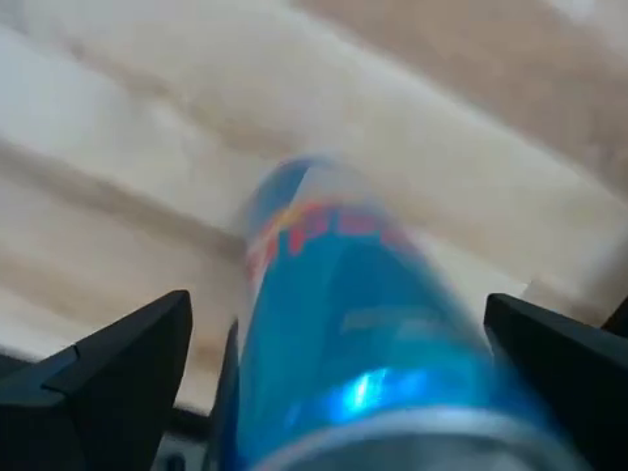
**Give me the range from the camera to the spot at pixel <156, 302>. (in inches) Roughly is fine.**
4 inches

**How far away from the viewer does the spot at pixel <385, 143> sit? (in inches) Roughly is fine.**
7 inches

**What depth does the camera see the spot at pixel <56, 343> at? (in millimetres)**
188 millimetres

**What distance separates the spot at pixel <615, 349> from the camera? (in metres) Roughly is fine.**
0.07 metres

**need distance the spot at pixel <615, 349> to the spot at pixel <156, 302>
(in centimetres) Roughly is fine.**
9 centimetres

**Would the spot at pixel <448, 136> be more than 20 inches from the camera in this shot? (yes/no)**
No

